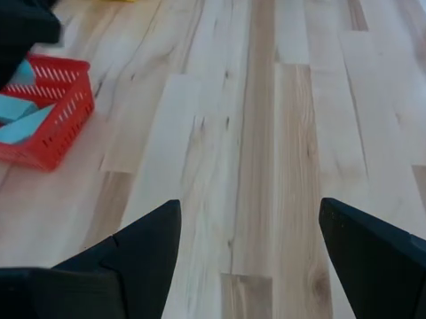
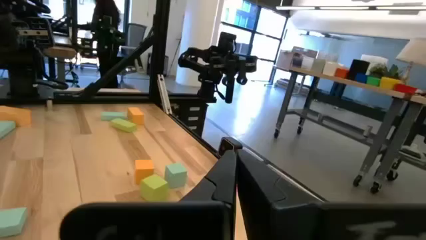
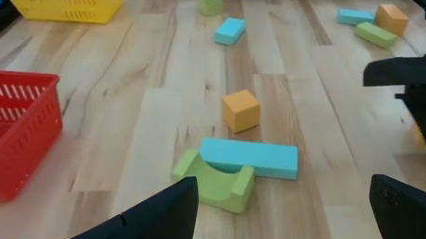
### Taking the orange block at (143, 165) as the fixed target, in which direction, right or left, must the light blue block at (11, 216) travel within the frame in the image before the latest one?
right

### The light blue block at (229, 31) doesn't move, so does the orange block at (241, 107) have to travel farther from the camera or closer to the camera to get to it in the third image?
farther

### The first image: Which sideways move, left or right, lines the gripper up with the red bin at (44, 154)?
left

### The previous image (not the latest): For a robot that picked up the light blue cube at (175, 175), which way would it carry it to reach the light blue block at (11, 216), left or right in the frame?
left

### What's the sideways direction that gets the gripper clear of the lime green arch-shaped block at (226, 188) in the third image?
right

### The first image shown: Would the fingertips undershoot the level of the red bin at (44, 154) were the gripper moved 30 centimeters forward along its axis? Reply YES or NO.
NO.

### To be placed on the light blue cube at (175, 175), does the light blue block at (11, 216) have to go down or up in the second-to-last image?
up

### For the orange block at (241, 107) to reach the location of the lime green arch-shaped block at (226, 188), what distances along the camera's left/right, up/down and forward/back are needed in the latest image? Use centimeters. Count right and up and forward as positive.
[-1.1, -7.3, -4.8]

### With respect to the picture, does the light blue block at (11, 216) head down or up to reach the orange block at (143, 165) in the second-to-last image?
up

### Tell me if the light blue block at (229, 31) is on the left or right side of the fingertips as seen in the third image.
left

